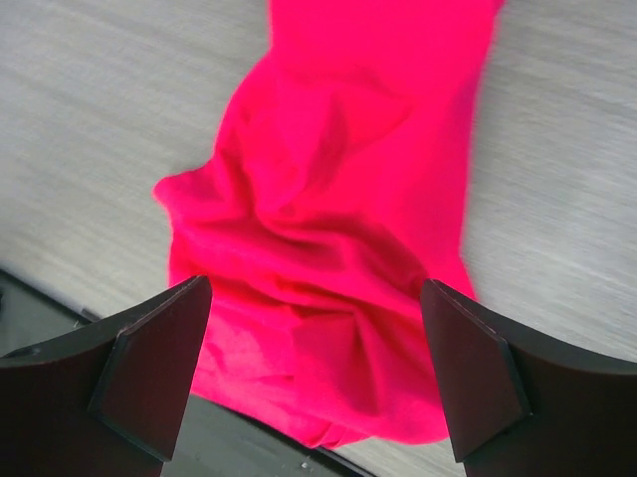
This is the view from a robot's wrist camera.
Q: How far away from the viewer does the point at (x=493, y=364) sit?
A: 3.4 inches
Q: Order the point at (x=543, y=286) and the point at (x=234, y=284) by distance to the camera: which is closest?
A: the point at (x=543, y=286)
Q: am i right that the point at (x=470, y=219) is further from camera than the point at (x=221, y=345)
Reply YES or NO.
A: NO
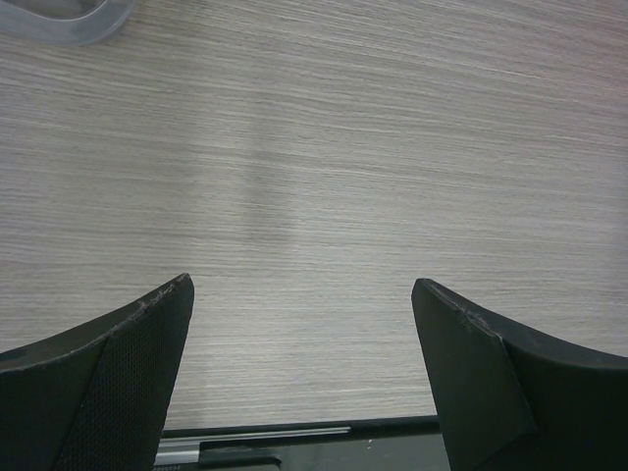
Q: How far away from the viewer does the point at (x=362, y=257) sit?
A: 13.3 inches
Q: Order the point at (x=78, y=165) and the point at (x=564, y=344) by distance to the camera: which is closest?
A: the point at (x=564, y=344)
Q: am i right that the point at (x=576, y=373) is further from camera than the point at (x=100, y=70)
Reply YES or NO.
A: NO
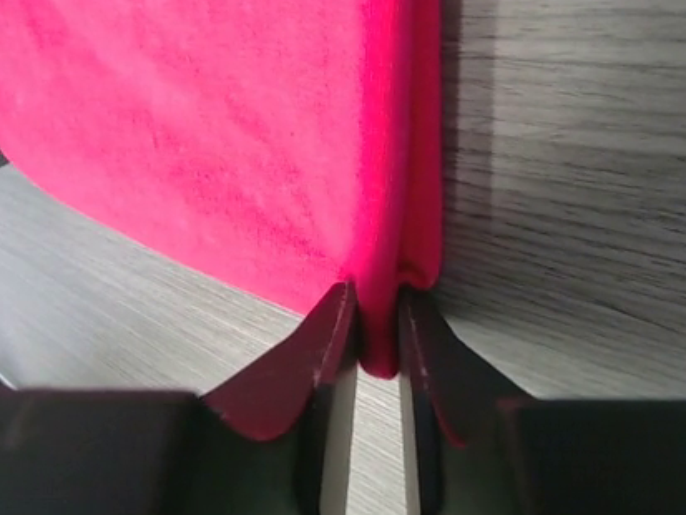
Q: How far away from the viewer does the point at (x=646, y=334) sit?
A: 4.4 inches
Q: Order the point at (x=135, y=294) and the point at (x=605, y=376) by distance to the camera: which is closest?
A: the point at (x=605, y=376)
Q: am i right that the point at (x=220, y=205) is further from camera than the point at (x=235, y=412)
Reply YES or NO.
A: YES
